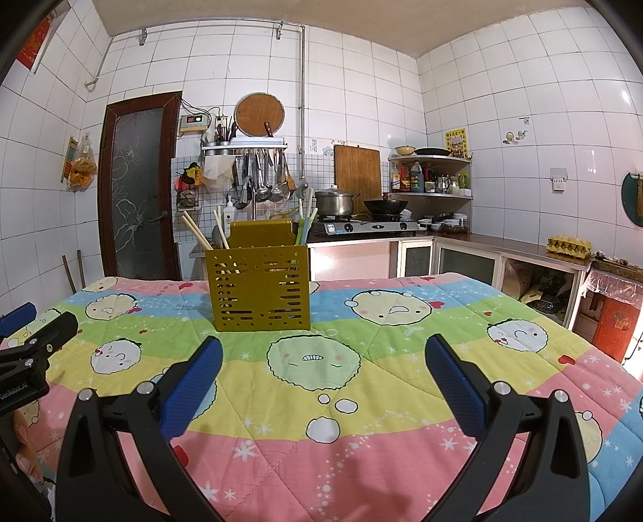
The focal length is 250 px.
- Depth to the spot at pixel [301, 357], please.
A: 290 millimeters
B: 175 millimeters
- A: 290 millimeters
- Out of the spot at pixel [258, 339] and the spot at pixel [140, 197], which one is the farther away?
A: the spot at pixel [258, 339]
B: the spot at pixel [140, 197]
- B: the spot at pixel [140, 197]
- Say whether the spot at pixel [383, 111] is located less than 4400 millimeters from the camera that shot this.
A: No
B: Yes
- B: Yes
